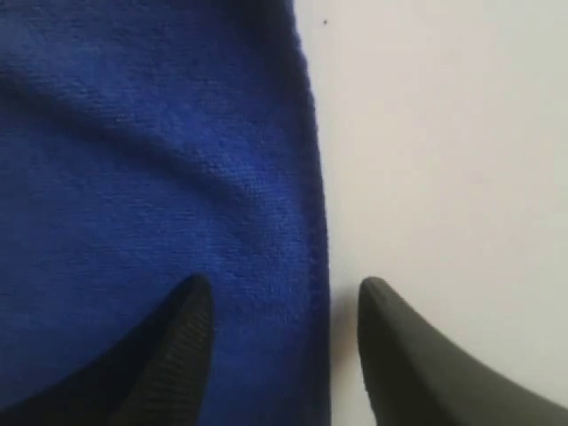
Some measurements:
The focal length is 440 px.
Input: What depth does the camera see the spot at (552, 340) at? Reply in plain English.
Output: The image puts the spot at (552, 340) at a depth of 13.1 cm.
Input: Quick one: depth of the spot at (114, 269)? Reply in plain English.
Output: Looking through the camera, the spot at (114, 269) is about 12.0 cm away.
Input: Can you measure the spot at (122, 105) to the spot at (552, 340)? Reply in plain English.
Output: A straight line from the spot at (122, 105) to the spot at (552, 340) would be 13.9 cm long.
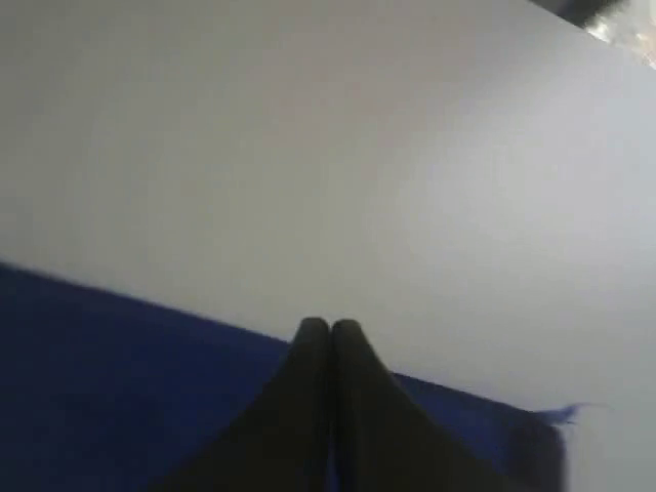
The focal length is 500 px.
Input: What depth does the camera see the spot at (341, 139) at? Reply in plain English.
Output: The image puts the spot at (341, 139) at a depth of 30.7 cm.
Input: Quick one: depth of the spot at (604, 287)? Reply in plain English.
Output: Looking through the camera, the spot at (604, 287) is about 34.2 cm away.
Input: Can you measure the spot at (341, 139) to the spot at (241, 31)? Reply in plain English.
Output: A straight line from the spot at (341, 139) to the spot at (241, 31) would be 8.8 cm long.
